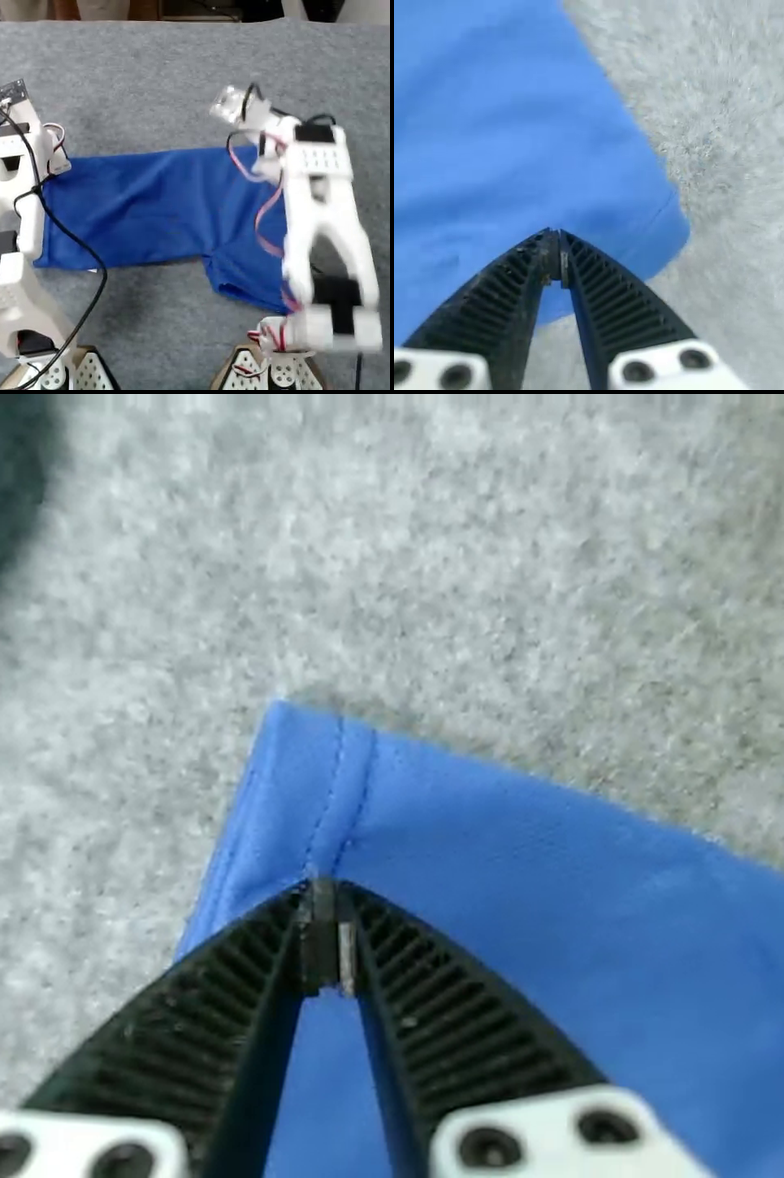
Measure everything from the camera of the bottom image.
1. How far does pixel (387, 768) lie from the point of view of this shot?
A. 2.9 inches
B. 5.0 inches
B.
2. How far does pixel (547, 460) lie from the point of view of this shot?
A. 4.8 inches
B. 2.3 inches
A.
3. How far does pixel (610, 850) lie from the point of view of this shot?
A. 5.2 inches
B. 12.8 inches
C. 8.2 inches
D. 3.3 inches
A.
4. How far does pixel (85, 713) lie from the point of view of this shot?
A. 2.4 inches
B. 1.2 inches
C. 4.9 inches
C.
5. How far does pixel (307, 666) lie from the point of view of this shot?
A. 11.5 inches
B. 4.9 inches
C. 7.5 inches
B.
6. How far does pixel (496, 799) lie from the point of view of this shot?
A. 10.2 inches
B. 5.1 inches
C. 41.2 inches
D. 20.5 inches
B.
